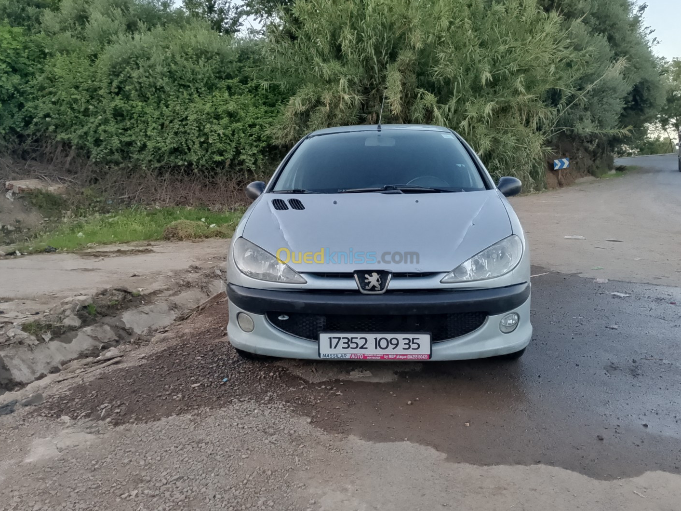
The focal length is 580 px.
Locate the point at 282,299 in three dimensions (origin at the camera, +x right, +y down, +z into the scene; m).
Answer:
(-0.31, 0.24, 3.14)

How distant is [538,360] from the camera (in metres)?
3.88

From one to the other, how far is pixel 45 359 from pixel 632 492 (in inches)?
146

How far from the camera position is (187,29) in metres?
12.6

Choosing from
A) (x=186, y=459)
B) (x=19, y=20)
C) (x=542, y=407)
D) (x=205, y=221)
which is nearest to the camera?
(x=186, y=459)

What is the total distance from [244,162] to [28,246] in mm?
4501

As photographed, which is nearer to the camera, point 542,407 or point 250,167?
point 542,407

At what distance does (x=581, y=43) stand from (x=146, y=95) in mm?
15370

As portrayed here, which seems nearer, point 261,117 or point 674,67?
point 261,117

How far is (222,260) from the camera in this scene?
290 inches

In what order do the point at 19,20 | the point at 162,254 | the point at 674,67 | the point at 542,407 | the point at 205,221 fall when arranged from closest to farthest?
the point at 542,407, the point at 162,254, the point at 205,221, the point at 19,20, the point at 674,67

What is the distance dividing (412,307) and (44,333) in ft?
9.49

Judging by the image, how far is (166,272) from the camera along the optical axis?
6.46 meters

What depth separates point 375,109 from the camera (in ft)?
40.1

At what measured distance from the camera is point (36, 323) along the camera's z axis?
14.4 ft

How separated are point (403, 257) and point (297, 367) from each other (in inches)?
45.4

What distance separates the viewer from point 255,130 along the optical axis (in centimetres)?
1153

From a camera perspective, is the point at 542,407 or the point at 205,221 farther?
the point at 205,221

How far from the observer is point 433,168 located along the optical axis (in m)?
4.32

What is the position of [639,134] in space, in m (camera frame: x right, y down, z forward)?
(14.18, -5.72, 27.13)

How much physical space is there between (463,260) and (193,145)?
911 centimetres

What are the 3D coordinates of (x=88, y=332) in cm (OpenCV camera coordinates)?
(-196, 60, 452)

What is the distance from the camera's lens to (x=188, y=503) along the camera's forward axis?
2.36m
